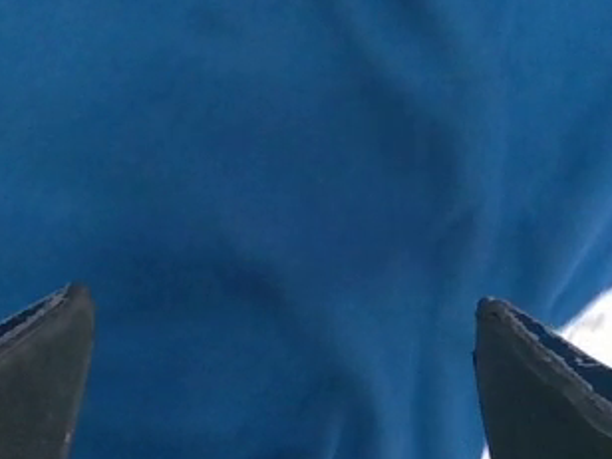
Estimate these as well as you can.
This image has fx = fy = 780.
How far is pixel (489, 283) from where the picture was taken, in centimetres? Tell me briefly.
The z-distance from the camera to pixel (489, 283) is 25.5 centimetres.
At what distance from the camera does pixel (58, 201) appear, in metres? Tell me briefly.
Pixel (58, 201) has a depth from the camera of 0.200 metres.
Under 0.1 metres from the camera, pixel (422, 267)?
no
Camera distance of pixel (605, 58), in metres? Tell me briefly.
Relative to the camera, pixel (605, 58) sits at a depth of 0.251 metres.
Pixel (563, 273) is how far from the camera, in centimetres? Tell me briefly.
Looking through the camera, pixel (563, 273) is about 26.5 centimetres away.
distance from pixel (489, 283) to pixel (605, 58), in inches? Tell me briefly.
As the crow flies, pixel (489, 283) to pixel (605, 58) is 3.2 inches.
